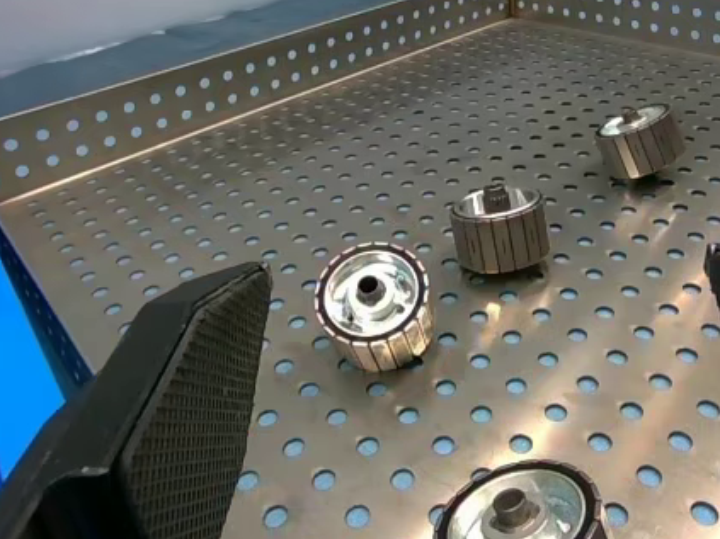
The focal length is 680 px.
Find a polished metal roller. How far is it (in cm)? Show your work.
Position in the image: (501, 228)
Edge pixels: (455, 235), (545, 219)
Apparent size = sqrt((545 - 455)**2 + (235 - 219)**2) = 91 px
Real size ~ 3.6 cm
Distance = focal length * real size / apparent size = 680 * 3.6 / 91 = 26.9 cm
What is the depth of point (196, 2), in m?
0.590
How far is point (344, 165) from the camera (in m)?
0.363
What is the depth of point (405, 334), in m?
0.222
